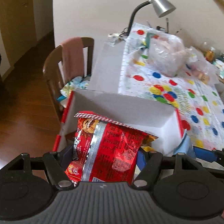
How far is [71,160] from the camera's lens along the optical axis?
0.115 metres

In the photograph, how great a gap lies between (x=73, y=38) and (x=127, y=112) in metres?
0.521

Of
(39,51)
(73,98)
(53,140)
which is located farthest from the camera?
(39,51)

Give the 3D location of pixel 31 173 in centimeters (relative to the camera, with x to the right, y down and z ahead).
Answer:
(-4.9, 3.8, 6.1)

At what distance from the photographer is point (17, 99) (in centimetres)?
115.5

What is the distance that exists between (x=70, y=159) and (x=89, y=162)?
18mm

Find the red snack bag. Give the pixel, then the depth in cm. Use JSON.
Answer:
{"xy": [107, 151], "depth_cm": 11.5}

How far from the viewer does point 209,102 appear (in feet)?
1.699

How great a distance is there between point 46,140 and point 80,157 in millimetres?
1022

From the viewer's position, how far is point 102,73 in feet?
1.605

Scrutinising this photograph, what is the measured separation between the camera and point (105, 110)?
324mm

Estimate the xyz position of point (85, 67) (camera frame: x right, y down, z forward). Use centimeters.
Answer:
(-17.7, -30.2, 82.7)

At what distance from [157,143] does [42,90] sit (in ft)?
4.420

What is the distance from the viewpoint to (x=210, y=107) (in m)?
0.493

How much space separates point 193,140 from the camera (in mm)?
369

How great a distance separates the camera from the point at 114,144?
0.382 feet

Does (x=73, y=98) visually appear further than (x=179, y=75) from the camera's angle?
No

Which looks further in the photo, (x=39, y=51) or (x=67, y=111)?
(x=39, y=51)
